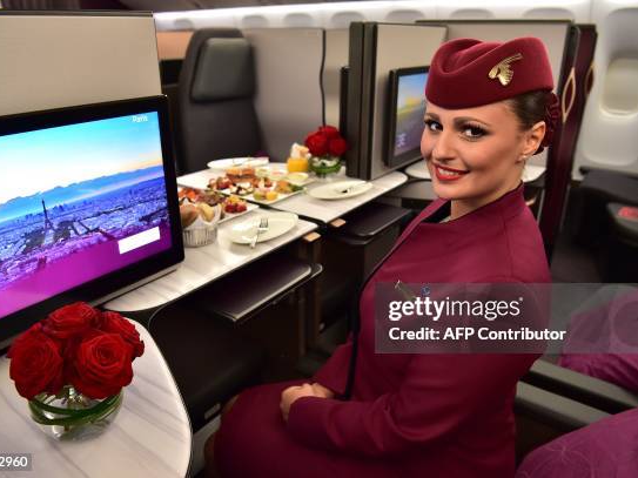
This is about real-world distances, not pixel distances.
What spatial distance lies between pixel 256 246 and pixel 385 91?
107 cm

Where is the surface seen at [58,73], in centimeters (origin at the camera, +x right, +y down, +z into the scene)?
(-64, -41, 116)

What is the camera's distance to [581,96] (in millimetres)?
2702

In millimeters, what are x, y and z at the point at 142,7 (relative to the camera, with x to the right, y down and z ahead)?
(-2503, -3285, 6696)

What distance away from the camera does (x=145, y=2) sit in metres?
6.42

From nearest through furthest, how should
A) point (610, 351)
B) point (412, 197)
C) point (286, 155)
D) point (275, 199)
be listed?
1. point (610, 351)
2. point (275, 199)
3. point (412, 197)
4. point (286, 155)

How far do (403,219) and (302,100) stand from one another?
4.13 feet

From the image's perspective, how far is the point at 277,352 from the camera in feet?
6.60

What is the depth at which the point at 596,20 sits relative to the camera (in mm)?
3861

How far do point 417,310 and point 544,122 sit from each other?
1.40 ft

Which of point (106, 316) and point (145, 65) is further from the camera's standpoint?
point (145, 65)

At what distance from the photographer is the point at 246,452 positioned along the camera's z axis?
115cm

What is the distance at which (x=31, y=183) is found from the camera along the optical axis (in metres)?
1.01

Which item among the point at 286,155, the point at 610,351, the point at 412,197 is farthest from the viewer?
the point at 286,155

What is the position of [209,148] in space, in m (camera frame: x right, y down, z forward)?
(-0.70, -0.58, 3.03)

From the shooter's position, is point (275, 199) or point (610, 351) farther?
point (275, 199)

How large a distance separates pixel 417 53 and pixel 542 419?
6.03 ft

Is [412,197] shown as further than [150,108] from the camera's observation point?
Yes

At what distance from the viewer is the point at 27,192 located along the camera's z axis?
101cm

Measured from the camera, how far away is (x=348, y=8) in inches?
192

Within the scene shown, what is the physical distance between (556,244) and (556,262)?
0.31 metres

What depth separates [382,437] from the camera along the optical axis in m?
0.95

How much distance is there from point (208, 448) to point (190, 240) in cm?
62
